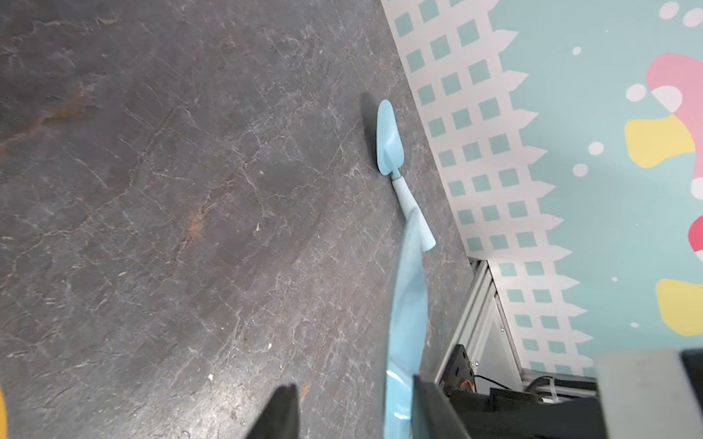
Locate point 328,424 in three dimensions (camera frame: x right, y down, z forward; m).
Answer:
(-0.023, 0.183, 0.325)

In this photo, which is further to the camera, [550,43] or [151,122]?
[550,43]

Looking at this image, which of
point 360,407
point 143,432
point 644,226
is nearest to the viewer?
point 143,432

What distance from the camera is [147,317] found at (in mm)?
222

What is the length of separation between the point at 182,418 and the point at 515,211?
60.2cm

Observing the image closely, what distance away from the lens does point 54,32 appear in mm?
204

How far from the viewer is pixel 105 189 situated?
0.214m

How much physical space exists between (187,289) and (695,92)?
2.077 ft

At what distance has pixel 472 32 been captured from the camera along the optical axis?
0.552m

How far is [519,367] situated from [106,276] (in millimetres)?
823

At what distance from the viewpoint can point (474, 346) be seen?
0.597 metres

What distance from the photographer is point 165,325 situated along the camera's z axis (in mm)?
230

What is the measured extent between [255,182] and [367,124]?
204 mm

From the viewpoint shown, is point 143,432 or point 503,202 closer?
point 143,432

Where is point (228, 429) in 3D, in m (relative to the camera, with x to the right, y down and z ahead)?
(-0.092, 0.146, 0.252)

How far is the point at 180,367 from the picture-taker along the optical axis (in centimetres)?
23.4

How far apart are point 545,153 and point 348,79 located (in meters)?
0.363

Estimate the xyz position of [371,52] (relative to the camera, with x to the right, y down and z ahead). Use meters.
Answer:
(0.029, -0.225, 0.485)

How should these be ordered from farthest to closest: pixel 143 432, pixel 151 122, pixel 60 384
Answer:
pixel 151 122, pixel 143 432, pixel 60 384

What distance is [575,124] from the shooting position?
52.8cm

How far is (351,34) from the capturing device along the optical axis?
1.484 ft

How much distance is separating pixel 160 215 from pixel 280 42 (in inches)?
8.34

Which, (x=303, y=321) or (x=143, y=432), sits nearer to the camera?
(x=143, y=432)
